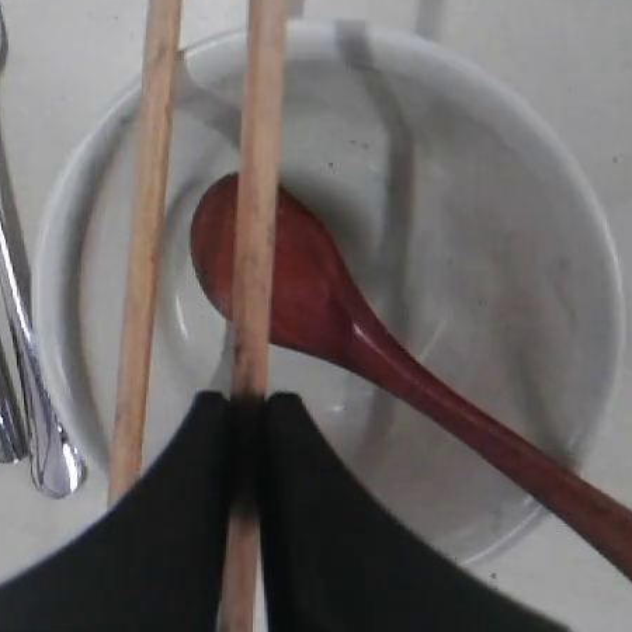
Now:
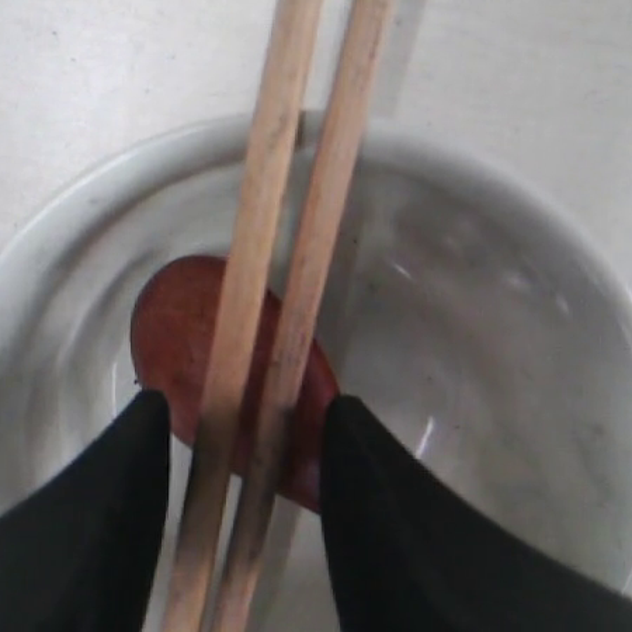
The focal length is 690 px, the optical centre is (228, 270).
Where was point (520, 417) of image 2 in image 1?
[519, 278]
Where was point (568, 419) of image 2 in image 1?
[546, 265]
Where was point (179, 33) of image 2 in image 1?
[208, 1]
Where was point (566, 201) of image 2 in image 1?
[562, 88]
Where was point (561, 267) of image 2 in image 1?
[499, 124]
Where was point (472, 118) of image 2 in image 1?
[462, 28]
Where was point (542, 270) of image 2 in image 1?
[490, 131]
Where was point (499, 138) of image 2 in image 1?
[489, 41]
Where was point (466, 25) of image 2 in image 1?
out of view
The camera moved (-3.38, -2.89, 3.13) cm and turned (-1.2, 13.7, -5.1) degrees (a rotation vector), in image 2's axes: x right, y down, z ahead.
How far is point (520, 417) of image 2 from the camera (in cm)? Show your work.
Match in image 1: (519, 278)
Lens distortion: small
Corrected for the turn = (519, 278) rotated by (1.2, -13.7, 5.1) degrees = (338, 281)
Parallax in x = 338 − 520 = -182 px
Pixels from centre = 338 − 228 = 110 px
Depth = (focal length × move right − pixels from centre × move ahead) / parallax = (690 × (-3.38) − 110 × 3.13) / (-182) = (-2332.2 − 344.3) / (-182) = -2676.5 / (-182) = 14.7 cm
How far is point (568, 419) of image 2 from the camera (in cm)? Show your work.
Match in image 1: (546, 265)
Lens distortion: small
Corrected for the turn = (546, 265) rotated by (1.2, -13.7, 5.1) degrees = (363, 271)
Parallax in x = 363 − 568 = -205 px
Pixels from centre = 363 − 228 = 135 px
Depth = (focal length × move right − pixels from centre × move ahead) / parallax = (690 × (-3.38) − 135 × 3.13) / (-205) = (-2332.2 − 422.55) / (-205) = -2754.75 / (-205) = 13.4 cm
